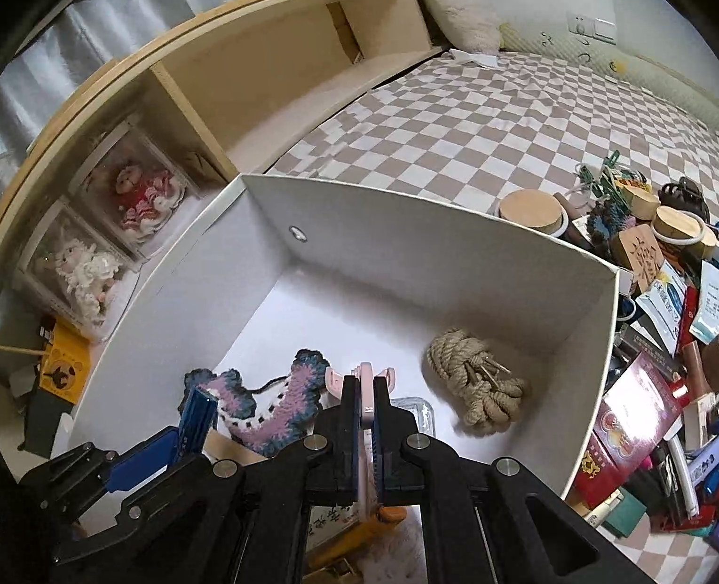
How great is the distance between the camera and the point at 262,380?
0.235m

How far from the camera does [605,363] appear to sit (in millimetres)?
72

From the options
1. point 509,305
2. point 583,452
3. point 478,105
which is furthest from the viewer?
point 478,105

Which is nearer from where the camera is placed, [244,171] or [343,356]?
[343,356]

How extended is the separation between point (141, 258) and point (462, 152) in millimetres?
530

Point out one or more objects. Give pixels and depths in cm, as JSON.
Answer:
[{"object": "white box", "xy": [455, 251], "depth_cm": 14.9}, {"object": "pink eyelash curler", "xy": [366, 392], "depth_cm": 10.5}, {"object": "checkered bedspread", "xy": [478, 120], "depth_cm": 38.1}]

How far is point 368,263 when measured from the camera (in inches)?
8.55

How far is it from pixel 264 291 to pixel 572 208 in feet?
1.130

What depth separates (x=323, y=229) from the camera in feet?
0.707

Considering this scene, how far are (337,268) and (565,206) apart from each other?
25.8 cm

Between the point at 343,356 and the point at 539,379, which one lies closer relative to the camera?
the point at 539,379

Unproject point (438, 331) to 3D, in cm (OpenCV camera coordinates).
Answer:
(6.0, 3.0, 21.4)

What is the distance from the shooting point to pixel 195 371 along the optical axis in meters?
0.223

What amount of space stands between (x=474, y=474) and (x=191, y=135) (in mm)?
474

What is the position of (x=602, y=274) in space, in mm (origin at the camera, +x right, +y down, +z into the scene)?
(105, -10, 93)

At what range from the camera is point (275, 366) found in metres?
0.240

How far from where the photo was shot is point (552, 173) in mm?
290

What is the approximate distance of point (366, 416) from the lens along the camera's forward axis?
0.095 m
